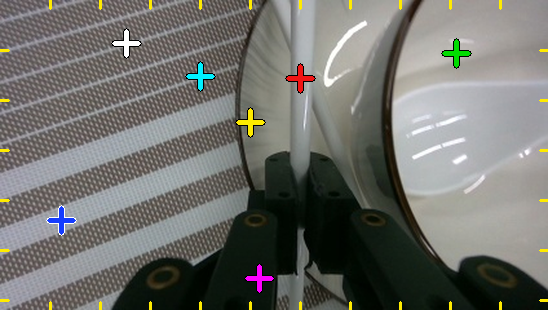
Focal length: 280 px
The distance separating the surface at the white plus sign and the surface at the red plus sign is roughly 9.9 cm.
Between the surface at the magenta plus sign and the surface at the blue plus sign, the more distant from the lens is the surface at the blue plus sign.
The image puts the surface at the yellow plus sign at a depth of 11.0 cm.
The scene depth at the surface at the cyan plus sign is 13.4 cm.
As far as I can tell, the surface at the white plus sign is 13.1 cm from the camera.
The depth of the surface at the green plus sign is 11.9 cm.
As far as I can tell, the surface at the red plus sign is 7.7 cm from the camera.
